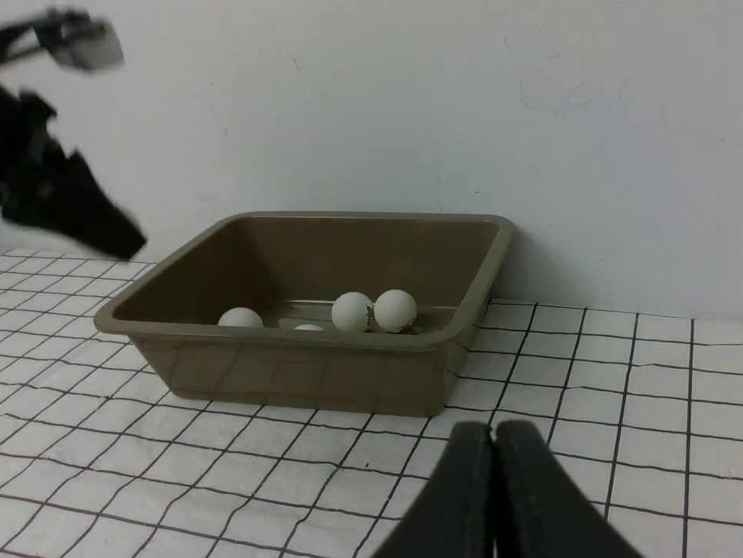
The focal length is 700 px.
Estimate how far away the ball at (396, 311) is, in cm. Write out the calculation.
Actual size ~ 3.9 cm
Edges: (374, 311), (416, 311)
Size in pixels = 416 - 374 = 42 px
Depth = focal length * actual size / size in pixels = 700 * 3.9 / 42 = 65.0 cm
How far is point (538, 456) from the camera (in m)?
0.100
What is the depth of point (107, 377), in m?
0.651
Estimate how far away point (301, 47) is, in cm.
64.9
